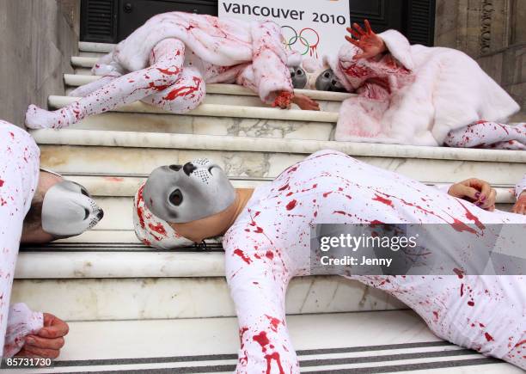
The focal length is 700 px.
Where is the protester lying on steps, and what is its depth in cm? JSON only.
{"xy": [183, 69], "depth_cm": 290.6}
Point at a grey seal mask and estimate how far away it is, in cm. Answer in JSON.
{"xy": [188, 191], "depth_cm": 194.0}
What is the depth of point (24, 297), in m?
1.948
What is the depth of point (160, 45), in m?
2.881
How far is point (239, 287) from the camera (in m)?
1.800
